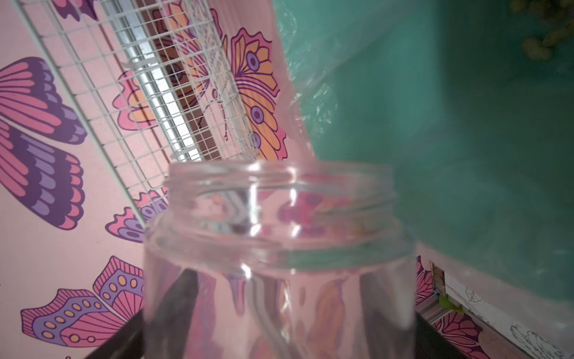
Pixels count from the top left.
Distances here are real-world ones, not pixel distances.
From the spot at (118, 57) to the spot at (257, 132) it is 8.0 inches.
The segment joining the spot at (66, 215) and the spot at (98, 127) has a length of 5.1 inches.
The depth at the spot at (118, 57) is 10.5 inches.
Checking the spot at (308, 68) against the spot at (257, 132), the one with less depth is the spot at (308, 68).
